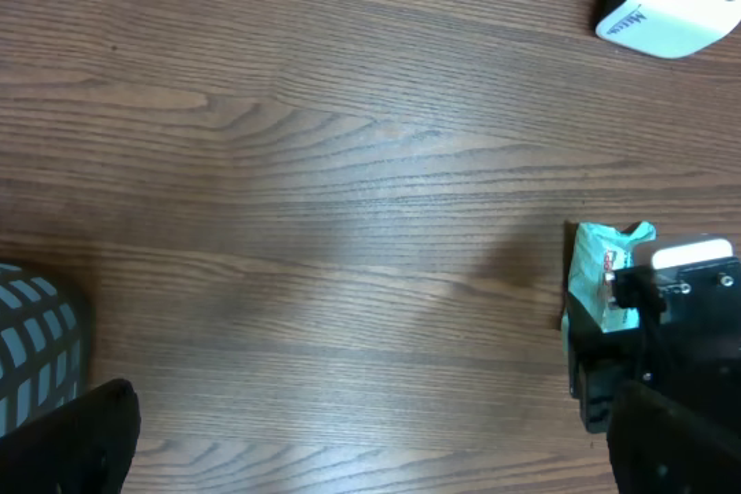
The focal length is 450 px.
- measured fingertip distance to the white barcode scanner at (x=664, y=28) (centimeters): 39
